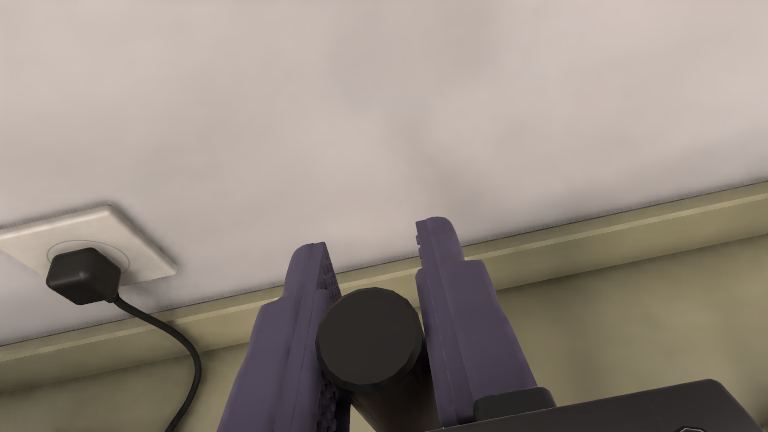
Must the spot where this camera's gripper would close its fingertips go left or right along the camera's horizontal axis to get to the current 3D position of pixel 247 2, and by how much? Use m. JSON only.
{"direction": "left", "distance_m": 0.060}

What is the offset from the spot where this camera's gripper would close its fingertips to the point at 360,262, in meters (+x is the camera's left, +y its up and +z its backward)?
(0.019, -0.023, -0.258)

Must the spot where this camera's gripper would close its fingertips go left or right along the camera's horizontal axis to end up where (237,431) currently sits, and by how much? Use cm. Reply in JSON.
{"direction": "left", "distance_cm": 2.4}

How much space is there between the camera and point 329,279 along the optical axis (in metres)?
0.138

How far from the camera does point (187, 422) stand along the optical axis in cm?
43.6

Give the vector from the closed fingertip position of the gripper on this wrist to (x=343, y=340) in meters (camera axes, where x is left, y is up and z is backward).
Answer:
(0.007, -0.008, 0.056)

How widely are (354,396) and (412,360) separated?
0.014m

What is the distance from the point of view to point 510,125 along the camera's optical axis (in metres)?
0.305

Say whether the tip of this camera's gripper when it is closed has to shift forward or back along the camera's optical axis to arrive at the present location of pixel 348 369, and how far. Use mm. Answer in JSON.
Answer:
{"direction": "back", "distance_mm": 60}

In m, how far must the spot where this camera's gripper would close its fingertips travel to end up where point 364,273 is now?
0.261

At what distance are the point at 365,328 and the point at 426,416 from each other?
1.50 inches

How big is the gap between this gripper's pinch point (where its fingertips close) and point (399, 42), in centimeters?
14.1

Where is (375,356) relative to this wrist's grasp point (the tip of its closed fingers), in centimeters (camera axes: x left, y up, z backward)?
(0.0, -1.0, 5.9)

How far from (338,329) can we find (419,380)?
0.065 feet

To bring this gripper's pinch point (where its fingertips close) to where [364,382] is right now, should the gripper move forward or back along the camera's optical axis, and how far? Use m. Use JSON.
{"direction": "back", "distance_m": 0.062}

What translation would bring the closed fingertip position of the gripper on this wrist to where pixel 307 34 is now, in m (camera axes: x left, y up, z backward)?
(0.036, 0.105, -0.083)

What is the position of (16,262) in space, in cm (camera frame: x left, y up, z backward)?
(26.1, -3.3, -34.5)

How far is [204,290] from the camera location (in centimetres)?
41.1

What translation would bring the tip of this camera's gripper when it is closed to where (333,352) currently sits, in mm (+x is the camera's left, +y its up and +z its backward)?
(9, -10, 57)

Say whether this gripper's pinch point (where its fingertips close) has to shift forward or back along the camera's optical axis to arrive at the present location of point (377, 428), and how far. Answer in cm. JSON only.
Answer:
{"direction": "back", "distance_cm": 3.2}
